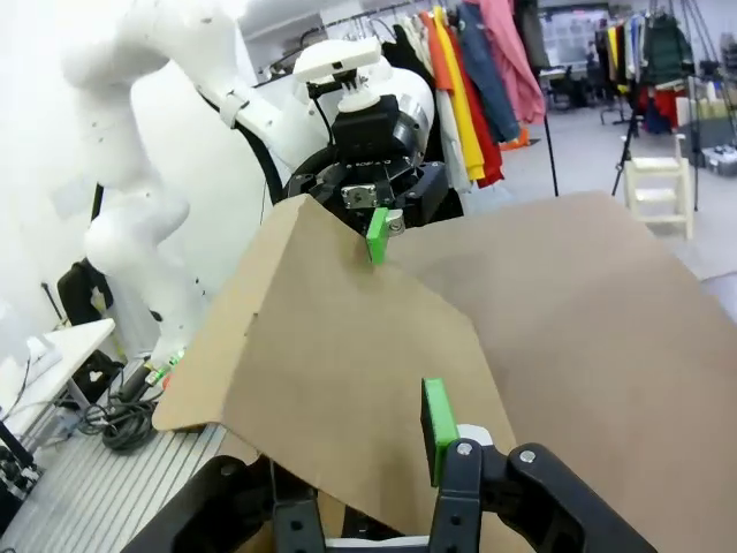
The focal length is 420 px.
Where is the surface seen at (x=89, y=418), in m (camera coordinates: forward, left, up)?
(0.715, 0.595, -0.285)

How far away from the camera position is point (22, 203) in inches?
67.20

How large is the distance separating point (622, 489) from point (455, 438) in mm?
231

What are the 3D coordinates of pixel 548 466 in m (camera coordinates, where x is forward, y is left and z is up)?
(0.103, -0.051, -0.051)

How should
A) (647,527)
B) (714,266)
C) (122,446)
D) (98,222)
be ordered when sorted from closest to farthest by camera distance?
1. (647,527)
2. (98,222)
3. (122,446)
4. (714,266)

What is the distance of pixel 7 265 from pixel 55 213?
0.48m

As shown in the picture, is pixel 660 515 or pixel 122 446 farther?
pixel 122 446

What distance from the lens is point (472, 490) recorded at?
3.89 inches

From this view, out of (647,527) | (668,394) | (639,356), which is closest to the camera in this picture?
(647,527)

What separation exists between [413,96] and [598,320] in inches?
12.67

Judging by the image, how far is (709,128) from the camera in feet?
8.39

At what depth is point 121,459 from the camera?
2.119 ft

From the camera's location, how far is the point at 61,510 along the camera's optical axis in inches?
21.21

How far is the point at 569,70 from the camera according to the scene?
5020mm

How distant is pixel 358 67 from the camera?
0.32 meters

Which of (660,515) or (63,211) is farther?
(63,211)

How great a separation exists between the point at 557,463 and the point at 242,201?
5.548 feet

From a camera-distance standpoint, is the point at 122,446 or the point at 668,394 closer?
the point at 668,394

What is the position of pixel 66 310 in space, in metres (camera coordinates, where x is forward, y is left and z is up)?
(1.577, 1.406, -0.120)

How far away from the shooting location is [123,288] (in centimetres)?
185.9

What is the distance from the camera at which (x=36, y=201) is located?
1.71 metres

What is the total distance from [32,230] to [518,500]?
260.3cm

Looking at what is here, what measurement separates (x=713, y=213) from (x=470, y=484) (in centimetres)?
315.8
